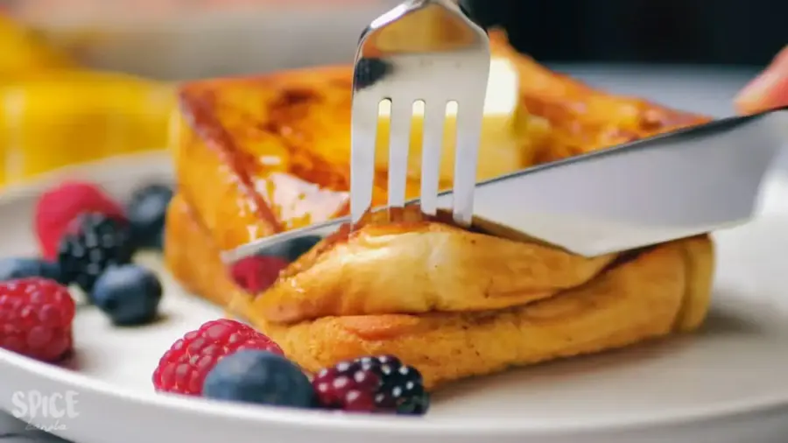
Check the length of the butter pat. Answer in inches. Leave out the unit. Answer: 1.2
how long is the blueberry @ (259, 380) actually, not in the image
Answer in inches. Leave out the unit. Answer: 0.7
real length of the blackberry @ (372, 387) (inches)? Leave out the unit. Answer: 0.8
